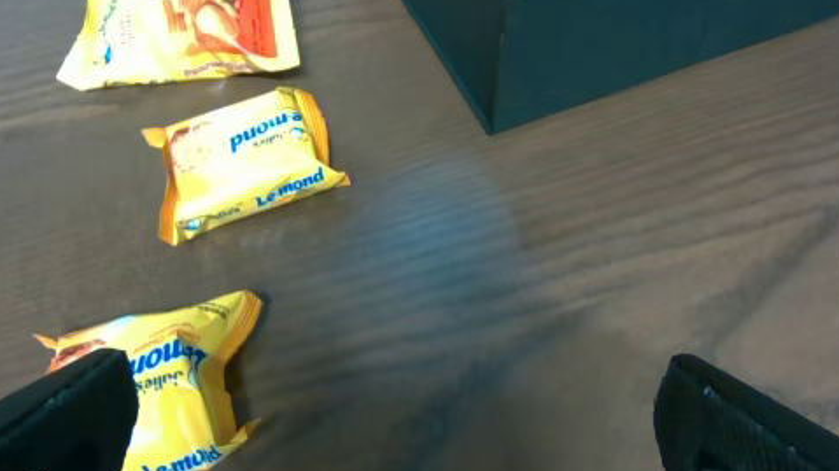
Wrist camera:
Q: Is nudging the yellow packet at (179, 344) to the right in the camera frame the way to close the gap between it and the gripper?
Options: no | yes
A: yes
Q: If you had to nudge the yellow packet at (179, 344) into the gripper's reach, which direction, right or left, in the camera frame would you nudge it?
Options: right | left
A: right
